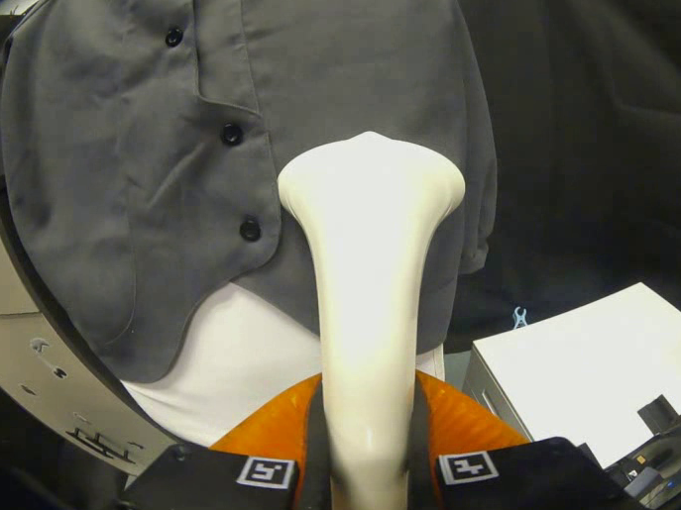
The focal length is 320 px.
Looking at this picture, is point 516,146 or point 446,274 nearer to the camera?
point 446,274

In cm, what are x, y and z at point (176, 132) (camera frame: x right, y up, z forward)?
(-11.2, 9.2, 18.4)

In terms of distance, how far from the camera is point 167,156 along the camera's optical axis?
19.2cm

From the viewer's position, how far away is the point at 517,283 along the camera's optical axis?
1.099m

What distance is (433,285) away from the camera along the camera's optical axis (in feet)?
0.770

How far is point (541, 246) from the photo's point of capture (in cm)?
102.2

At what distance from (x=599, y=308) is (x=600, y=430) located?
0.342m

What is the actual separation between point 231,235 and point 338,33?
6.98 inches

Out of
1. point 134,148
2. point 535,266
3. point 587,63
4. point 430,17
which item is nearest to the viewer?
point 430,17

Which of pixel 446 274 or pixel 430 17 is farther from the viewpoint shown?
pixel 446 274

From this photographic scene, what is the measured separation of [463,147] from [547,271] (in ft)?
3.617

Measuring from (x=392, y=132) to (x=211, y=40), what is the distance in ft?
0.495

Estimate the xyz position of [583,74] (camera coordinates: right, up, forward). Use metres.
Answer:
(0.735, 0.636, 0.630)

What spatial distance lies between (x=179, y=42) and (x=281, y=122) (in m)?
0.111

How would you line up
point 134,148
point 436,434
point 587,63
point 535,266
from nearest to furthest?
point 436,434
point 134,148
point 587,63
point 535,266

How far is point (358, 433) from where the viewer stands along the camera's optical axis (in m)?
0.099

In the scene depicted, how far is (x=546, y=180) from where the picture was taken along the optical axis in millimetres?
898

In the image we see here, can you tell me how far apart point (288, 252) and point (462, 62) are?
7.87 inches

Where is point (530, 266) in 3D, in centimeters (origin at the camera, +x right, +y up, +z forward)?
(70.4, -5.7, 106.1)

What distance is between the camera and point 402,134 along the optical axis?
19.6cm

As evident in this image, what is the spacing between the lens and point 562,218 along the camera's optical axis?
0.922m

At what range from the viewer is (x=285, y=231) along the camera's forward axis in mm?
215

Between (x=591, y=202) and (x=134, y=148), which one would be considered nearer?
(x=134, y=148)
